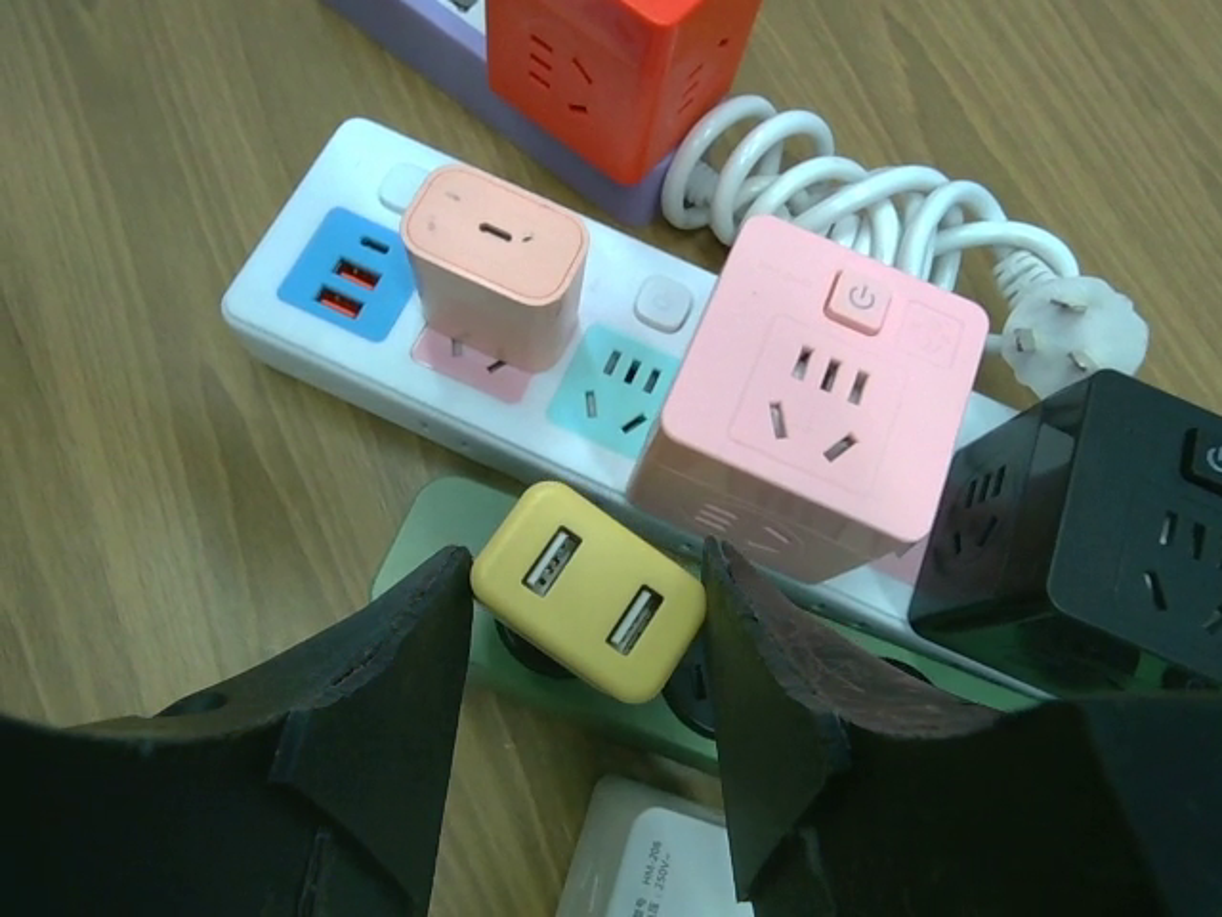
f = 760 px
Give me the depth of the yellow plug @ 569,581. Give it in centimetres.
13.3 cm from the camera.
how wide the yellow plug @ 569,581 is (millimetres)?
I'd estimate 26 mm.
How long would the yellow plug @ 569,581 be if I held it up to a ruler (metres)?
It's about 0.040 m long.
